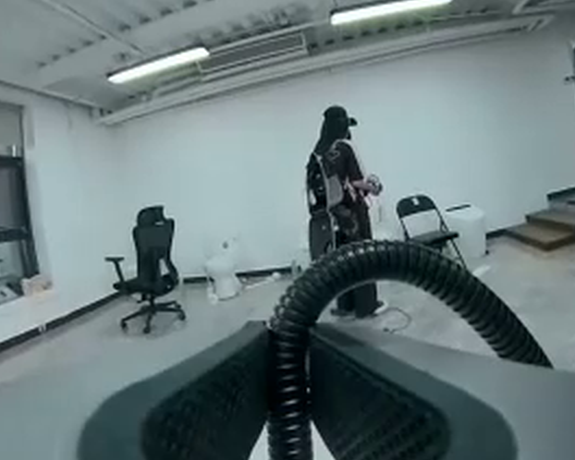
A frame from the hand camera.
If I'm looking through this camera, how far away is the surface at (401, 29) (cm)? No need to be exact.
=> 347cm
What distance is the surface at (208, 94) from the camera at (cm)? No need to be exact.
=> 391cm
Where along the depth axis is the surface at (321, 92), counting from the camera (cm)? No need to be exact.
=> 373cm
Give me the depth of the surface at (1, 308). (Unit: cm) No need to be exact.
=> 255cm
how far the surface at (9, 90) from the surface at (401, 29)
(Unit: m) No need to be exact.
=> 4.70m
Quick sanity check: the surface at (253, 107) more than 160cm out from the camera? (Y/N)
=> Y
